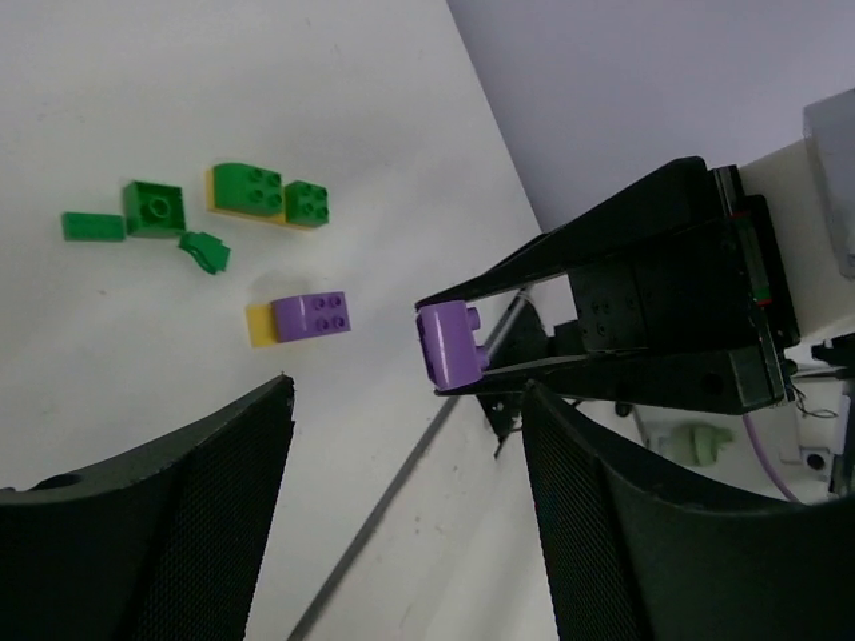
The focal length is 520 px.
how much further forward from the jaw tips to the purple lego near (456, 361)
3.5 cm
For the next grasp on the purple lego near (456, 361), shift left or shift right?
Right
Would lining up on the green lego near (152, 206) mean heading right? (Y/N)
N
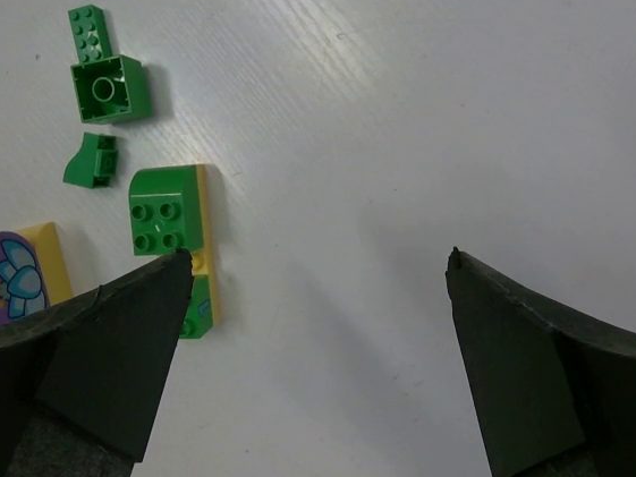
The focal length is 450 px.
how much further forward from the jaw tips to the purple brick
3.4 cm
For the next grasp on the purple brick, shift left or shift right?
Left
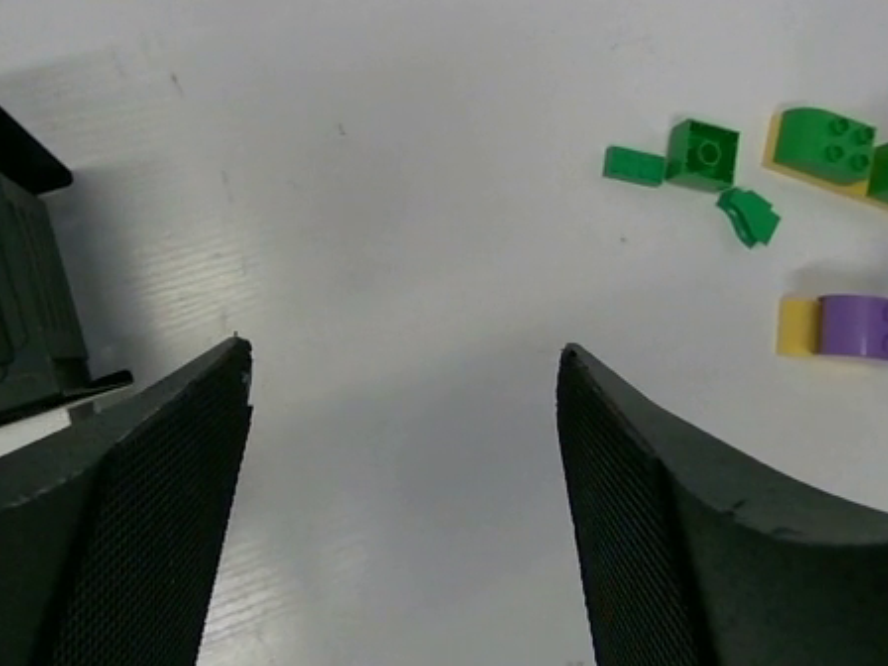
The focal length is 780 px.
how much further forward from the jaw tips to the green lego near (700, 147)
23.6 cm
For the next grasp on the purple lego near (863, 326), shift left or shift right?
Right
